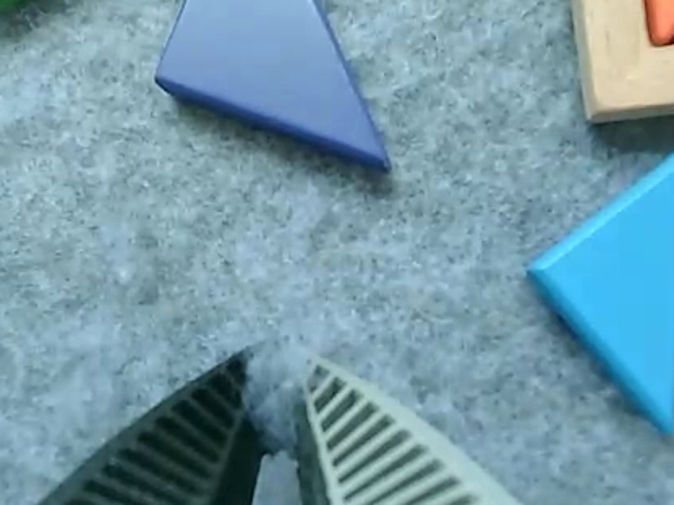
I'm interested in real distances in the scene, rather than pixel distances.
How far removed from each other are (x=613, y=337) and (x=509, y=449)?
0.086ft

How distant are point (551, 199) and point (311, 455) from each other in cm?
6.2

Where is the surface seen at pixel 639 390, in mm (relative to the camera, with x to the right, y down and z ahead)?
(48, 22, 120)

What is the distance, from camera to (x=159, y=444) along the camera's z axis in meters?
0.10

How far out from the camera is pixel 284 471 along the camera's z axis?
13.0 cm

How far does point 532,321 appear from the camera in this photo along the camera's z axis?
0.423 feet

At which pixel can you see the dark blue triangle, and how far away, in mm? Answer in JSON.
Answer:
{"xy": [268, 33], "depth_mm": 131}

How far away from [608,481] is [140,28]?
4.71 inches

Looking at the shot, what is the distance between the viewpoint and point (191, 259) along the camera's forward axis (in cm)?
13.8

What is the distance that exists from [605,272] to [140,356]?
0.275ft

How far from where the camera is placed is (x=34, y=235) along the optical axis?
14.2cm

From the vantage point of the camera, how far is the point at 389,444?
101 mm

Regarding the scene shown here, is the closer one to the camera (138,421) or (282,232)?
(138,421)

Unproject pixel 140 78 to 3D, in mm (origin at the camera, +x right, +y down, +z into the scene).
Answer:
(-39, -34, 142)

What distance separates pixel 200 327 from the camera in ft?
0.45

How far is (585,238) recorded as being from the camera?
0.393 feet
